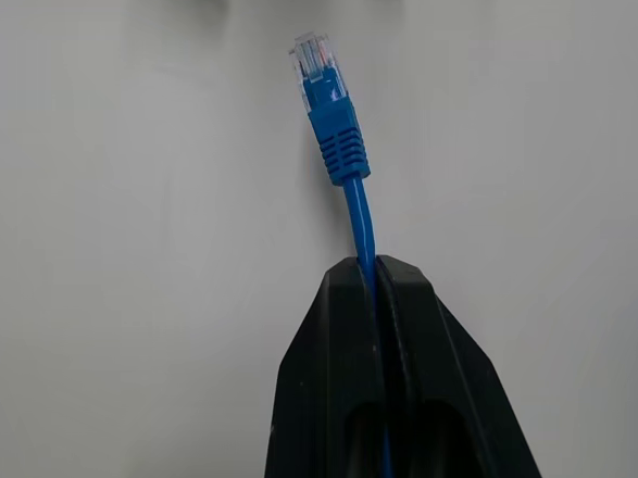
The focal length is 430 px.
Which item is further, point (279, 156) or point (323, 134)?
point (279, 156)

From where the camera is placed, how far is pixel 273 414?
63 mm

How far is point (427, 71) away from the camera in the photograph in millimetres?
174

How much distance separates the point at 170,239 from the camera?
13.7 cm

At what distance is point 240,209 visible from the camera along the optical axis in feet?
0.469

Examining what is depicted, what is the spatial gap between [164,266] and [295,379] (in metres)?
0.081

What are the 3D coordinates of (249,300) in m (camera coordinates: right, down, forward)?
(-0.022, 0.019, 0.136)

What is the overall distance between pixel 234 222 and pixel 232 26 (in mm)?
77

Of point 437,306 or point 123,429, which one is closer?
point 437,306

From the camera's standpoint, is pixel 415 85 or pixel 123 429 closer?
pixel 123 429

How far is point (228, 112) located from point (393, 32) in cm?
8.0

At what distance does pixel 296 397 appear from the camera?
0.064 meters

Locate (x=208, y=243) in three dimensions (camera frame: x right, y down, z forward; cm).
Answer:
(-3.5, 0.2, 13.8)

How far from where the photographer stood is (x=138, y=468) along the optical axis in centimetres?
12.0

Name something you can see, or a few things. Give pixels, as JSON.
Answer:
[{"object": "clear plug", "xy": [312, 59]}]

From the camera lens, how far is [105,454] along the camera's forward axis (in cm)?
11.9

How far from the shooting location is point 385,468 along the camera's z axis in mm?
69

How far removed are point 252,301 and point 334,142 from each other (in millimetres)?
58
